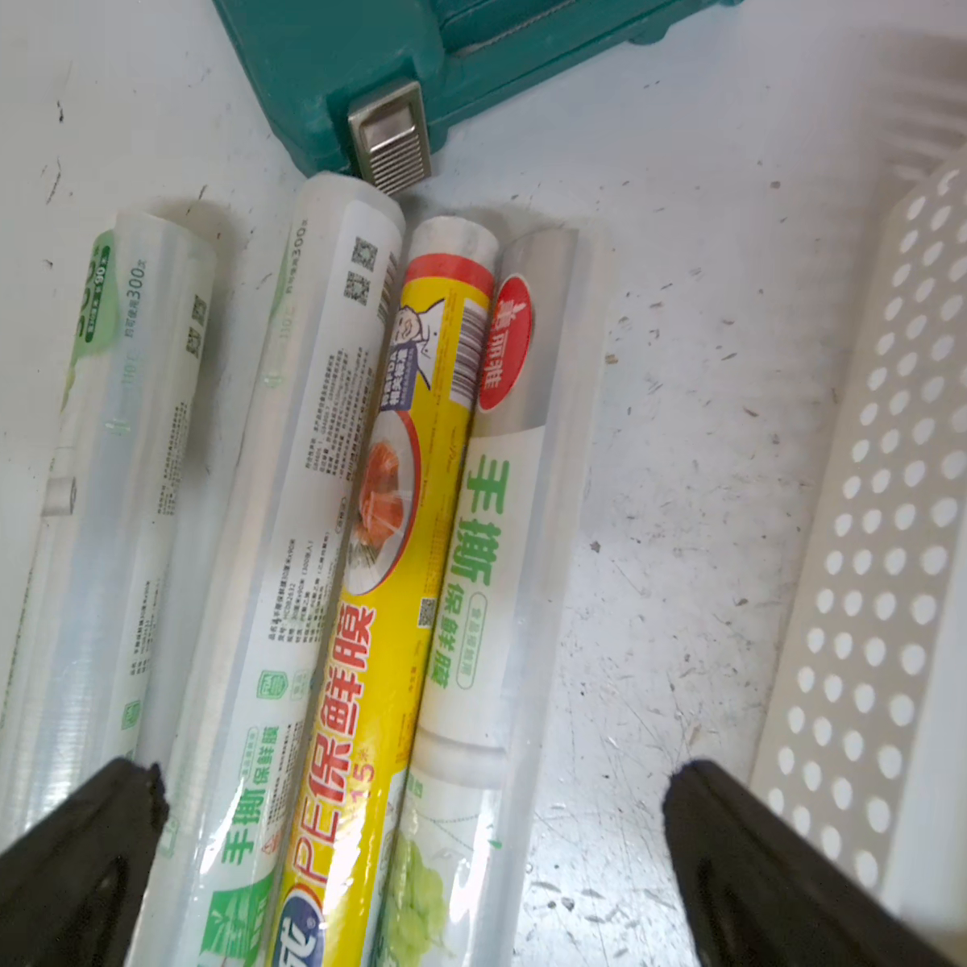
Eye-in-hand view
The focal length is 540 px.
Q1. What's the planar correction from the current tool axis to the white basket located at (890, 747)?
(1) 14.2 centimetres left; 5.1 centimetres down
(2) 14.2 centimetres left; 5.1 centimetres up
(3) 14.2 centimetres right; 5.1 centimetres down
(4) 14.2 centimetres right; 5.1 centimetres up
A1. 3

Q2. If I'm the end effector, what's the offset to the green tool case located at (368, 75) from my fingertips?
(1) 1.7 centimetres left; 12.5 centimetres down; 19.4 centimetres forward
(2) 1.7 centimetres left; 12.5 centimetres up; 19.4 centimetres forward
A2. 2

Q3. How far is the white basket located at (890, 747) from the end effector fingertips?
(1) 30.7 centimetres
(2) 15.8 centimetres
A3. 2

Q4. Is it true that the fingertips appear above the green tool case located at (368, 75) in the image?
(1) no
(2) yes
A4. 1

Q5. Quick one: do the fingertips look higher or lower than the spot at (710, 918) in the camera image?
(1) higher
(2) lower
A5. 1

